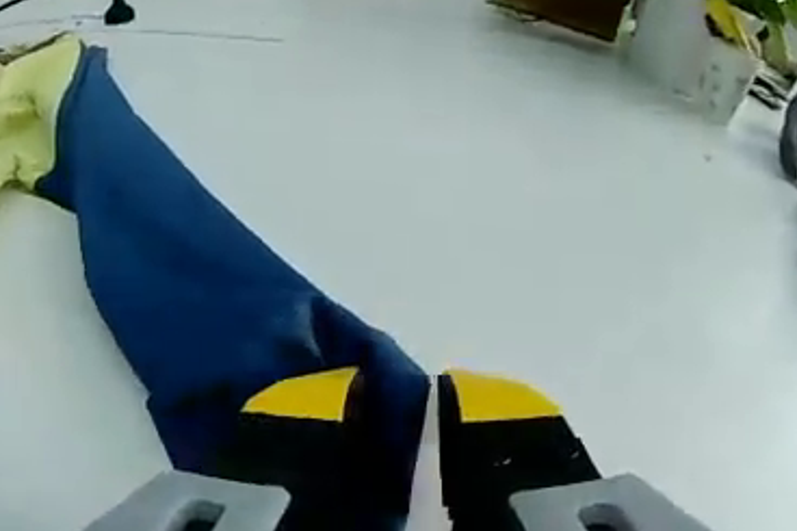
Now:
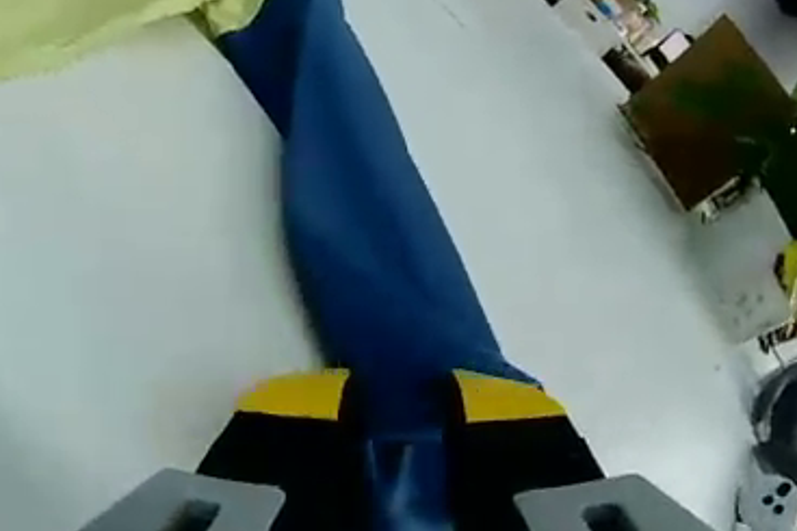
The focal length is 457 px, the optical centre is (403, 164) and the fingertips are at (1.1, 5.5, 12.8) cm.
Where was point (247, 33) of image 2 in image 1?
[54, 172]
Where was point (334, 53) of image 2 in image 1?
[108, 147]
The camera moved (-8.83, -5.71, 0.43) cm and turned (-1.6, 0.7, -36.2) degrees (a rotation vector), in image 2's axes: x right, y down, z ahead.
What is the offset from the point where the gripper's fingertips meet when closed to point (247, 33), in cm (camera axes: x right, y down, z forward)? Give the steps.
Same point in image 1: (54, 172)
Lens distortion: too large to triangulate
Depth ≈ 18.3 cm
Right of the camera ≈ -6.7 cm
Down from the camera ≈ -5.6 cm
Offset = (right, down, depth) − fingertips = (-6.7, -5.6, 18.3) − (1.1, 5.5, 12.8) = (-7.8, -11.1, 5.5) cm
Between the fingers? no
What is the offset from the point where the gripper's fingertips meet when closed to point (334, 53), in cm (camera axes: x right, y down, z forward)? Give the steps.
Same point in image 1: (108, 147)
Lens distortion: too large to triangulate
Depth ≈ 18.1 cm
Right of the camera ≈ -2.8 cm
Down from the camera ≈ -4.6 cm
Offset = (right, down, depth) − fingertips = (-2.8, -4.6, 18.1) − (1.1, 5.5, 12.8) = (-3.9, -10.1, 5.3) cm
Between the fingers? no
